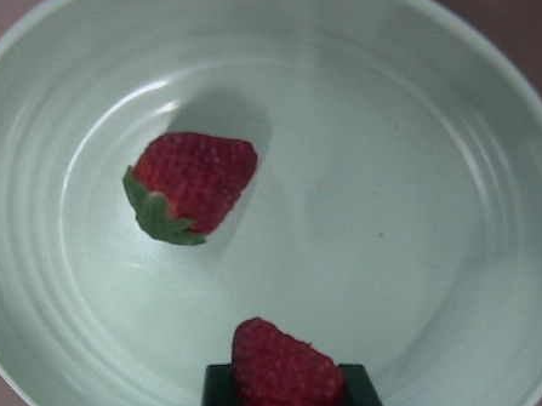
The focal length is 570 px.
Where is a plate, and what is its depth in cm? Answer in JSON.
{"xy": [408, 232], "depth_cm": 17.8}
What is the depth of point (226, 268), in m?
0.195
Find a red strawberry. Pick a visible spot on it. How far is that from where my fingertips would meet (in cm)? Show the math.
Where the fingertips would meet: at (286, 397), depth ~ 15.9 cm
Red strawberry: at (189, 177), depth ~ 15.3 cm
Ahead = object depth - fingertip depth = 15.3 - 15.9 = -0.6 cm
Right of the fingertips ~ -2.7 cm
Down from the fingertips ~ -6.1 cm
Straight-line distance = sqrt(ahead**2 + right**2 + down**2) = sqrt((-0.6)**2 + (-2.7)**2 + (-6.1)**2) = 6.7 cm
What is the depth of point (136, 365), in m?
0.223
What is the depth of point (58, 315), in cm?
21.0
